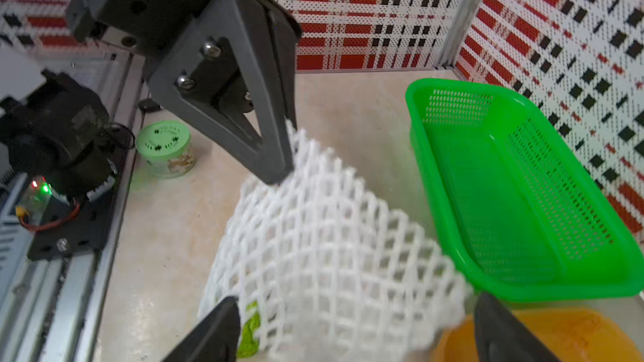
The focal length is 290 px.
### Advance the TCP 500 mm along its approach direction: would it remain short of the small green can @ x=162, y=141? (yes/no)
No

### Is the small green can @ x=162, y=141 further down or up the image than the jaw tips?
In the image, the small green can @ x=162, y=141 appears further up.

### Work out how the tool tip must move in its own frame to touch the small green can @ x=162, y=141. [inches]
It's 10.8 in to the left, 3.2 in down and 12.2 in forward.

